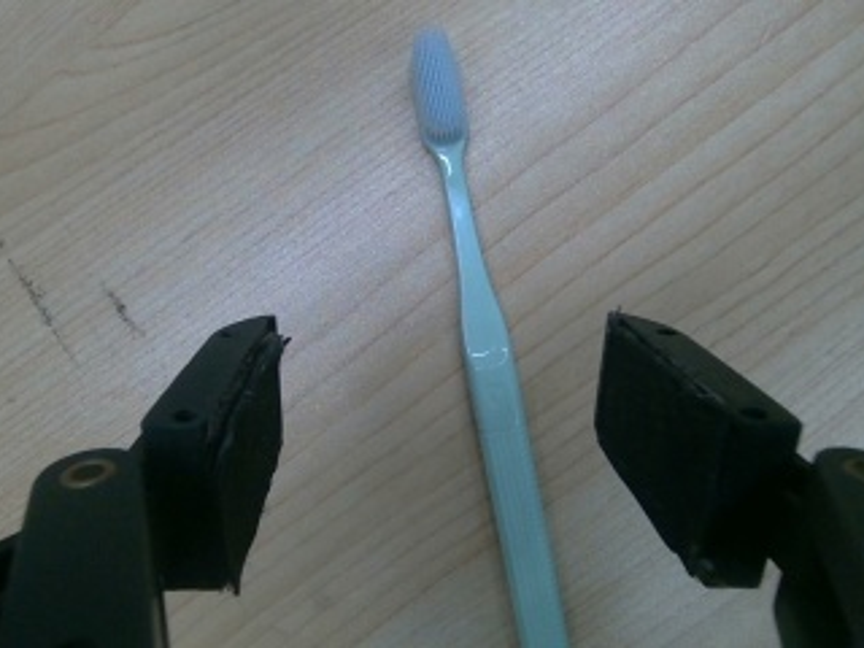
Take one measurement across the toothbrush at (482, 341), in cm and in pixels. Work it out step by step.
Physical size ≈ 1.3 cm
Endpoints: (462, 345), (509, 336)
Apparent size = √((509 − 462)² + (345 − 336)²) = 48 px
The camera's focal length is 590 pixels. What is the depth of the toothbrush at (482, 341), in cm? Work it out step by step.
Distance = focal length × physical size ÷ apparent size = 590 × 1.3 ÷ 48 = 16.0 cm
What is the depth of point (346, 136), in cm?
15.9
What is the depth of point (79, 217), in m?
0.169
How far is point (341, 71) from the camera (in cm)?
15.9
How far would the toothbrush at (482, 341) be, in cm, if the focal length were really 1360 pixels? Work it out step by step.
Distance = focal length × physical size ÷ apparent size = 1360 × 1.3 ÷ 48 = 36.8 cm
